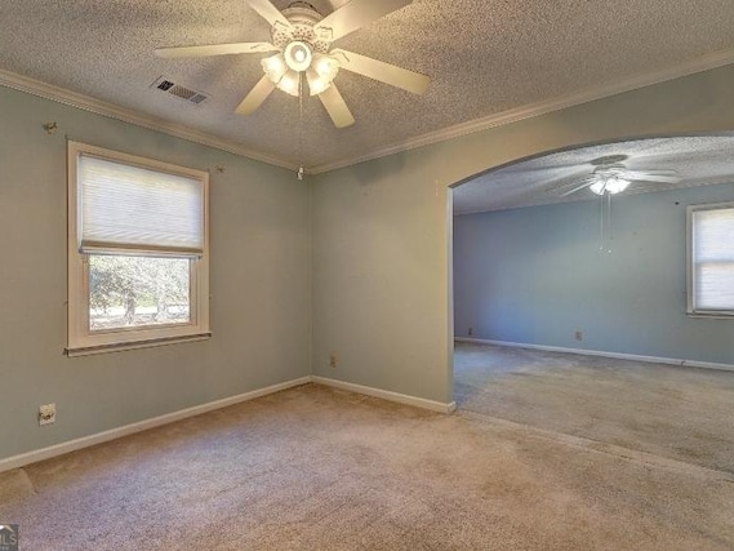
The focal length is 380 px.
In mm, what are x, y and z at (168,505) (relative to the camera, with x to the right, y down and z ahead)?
(-1097, 1265, 2068)

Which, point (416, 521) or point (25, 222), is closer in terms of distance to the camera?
point (416, 521)

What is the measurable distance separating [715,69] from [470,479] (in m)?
2.95

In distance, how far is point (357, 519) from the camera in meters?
1.99

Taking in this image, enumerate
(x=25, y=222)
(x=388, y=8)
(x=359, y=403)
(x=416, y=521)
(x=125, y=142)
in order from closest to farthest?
(x=388, y=8) < (x=416, y=521) < (x=25, y=222) < (x=125, y=142) < (x=359, y=403)

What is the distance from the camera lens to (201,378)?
3.51 metres

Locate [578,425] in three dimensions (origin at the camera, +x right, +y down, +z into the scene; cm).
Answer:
(179, 127, 334)

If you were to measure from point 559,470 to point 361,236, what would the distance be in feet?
8.87

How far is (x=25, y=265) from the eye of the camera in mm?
2501

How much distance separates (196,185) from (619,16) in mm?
3255

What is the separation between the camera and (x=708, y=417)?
3.55m

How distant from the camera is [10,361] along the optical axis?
2433 millimetres

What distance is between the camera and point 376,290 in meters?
4.10

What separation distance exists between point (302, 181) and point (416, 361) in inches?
97.3

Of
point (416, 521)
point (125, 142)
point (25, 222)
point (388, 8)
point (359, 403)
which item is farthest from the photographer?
point (359, 403)

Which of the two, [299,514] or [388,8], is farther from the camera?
[299,514]

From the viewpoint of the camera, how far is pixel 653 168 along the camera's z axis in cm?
476

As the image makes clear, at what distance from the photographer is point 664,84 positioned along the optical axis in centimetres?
261

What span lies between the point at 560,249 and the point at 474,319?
2.03 metres

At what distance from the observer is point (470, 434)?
10.2 ft

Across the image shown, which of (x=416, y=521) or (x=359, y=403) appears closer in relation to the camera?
(x=416, y=521)

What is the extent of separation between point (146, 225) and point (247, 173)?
3.93 feet

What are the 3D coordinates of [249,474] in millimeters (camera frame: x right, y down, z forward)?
(-752, 1268, 2417)
